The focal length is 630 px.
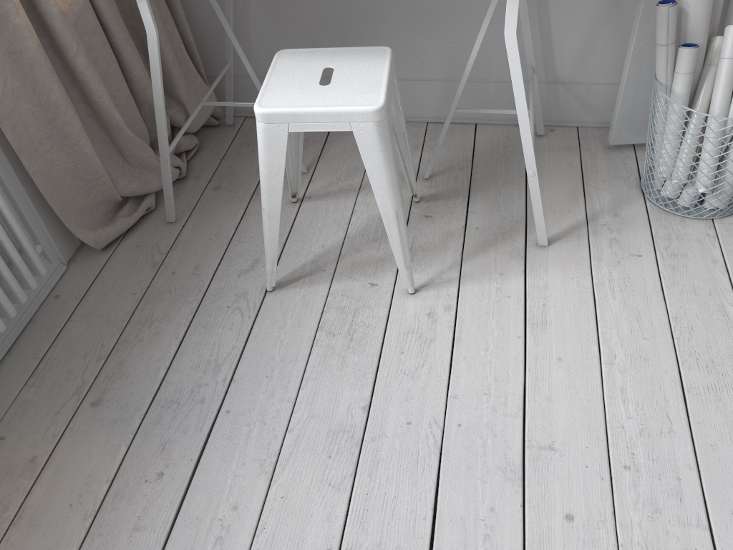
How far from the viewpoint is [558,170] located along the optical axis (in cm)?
204

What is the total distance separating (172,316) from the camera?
1.71 meters

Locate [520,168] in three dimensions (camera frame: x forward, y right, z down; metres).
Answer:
(2.06, 0.50, -0.34)

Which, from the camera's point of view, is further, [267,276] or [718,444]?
[267,276]

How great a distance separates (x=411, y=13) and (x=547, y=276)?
3.18 feet

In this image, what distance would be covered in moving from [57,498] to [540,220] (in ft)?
4.42

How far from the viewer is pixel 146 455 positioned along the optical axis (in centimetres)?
141

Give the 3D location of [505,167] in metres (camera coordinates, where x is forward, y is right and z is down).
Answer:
(2.07, 0.45, -0.34)

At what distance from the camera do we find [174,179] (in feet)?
6.81

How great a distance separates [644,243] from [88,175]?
5.19 feet

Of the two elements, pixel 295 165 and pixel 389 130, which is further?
pixel 295 165

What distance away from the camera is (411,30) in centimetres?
208

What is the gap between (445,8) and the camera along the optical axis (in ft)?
6.59

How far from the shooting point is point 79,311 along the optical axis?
1.75m

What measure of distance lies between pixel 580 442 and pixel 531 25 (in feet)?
4.30

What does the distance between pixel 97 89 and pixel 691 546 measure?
5.68 ft

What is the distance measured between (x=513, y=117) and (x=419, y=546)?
153 cm

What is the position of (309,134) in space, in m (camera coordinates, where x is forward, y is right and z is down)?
(2.30, -0.21, -0.50)

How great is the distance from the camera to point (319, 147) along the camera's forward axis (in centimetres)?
223

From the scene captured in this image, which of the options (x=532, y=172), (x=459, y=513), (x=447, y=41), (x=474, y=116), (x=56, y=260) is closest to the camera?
(x=459, y=513)

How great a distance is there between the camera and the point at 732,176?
1751 millimetres

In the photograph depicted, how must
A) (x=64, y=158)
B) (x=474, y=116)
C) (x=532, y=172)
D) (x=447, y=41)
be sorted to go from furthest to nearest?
(x=474, y=116)
(x=447, y=41)
(x=64, y=158)
(x=532, y=172)

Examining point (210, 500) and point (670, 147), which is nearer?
point (210, 500)
